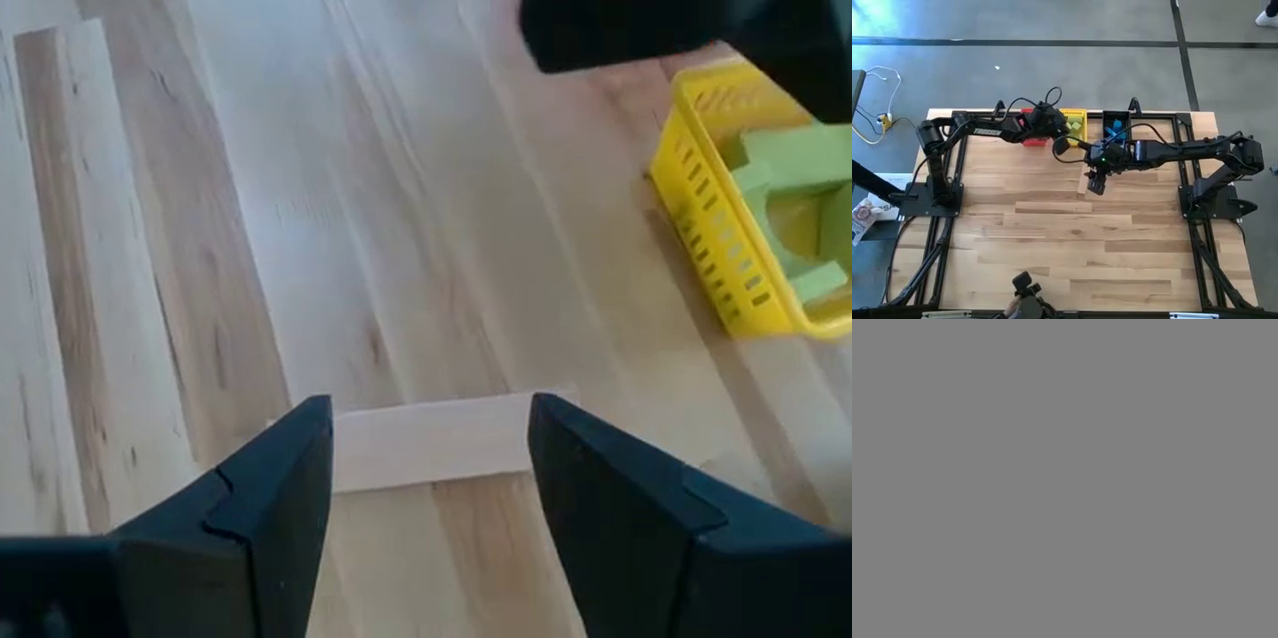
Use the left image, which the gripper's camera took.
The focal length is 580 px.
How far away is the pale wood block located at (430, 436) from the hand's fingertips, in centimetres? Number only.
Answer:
13.1
